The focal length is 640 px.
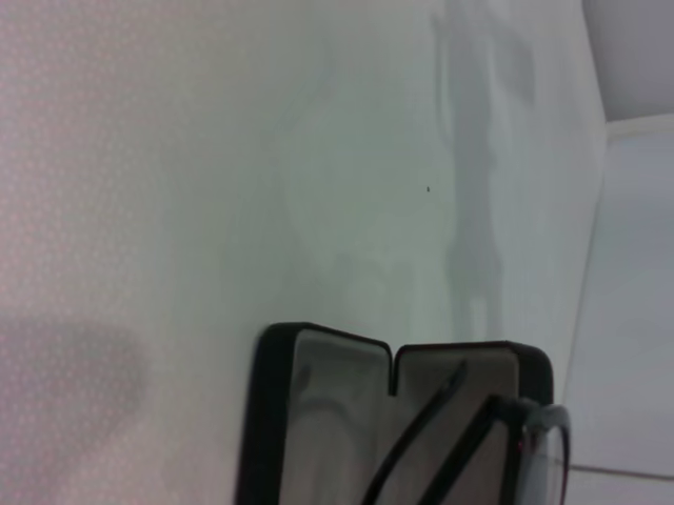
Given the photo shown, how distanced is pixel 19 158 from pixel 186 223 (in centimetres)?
4.6

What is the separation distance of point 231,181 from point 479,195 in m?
0.205

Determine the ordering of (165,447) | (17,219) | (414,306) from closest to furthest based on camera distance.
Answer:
(17,219) < (165,447) < (414,306)

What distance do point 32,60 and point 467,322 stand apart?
25.5 cm

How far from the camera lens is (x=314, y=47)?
21.8cm

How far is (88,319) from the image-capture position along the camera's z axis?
0.464 ft

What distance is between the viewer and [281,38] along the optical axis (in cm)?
20.3

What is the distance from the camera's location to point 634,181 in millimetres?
595

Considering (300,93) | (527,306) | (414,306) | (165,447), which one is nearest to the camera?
(165,447)

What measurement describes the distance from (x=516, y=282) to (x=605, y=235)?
0.648ft

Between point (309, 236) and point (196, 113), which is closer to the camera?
point (196, 113)

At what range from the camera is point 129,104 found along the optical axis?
152mm

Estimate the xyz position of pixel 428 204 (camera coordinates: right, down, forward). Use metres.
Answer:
(0.039, -0.023, 0.297)

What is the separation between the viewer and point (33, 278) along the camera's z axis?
13.0cm

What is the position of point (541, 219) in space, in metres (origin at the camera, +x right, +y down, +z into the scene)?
(0.142, -0.025, 0.459)

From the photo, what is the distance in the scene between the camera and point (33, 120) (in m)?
0.131

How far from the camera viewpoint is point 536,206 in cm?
44.8

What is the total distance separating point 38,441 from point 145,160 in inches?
2.64

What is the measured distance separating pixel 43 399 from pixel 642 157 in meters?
0.606

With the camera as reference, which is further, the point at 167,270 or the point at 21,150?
the point at 167,270

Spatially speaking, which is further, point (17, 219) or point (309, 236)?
point (309, 236)

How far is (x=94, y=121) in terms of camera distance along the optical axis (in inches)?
5.64

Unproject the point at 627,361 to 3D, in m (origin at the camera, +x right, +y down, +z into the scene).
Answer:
(0.206, 0.078, 0.469)
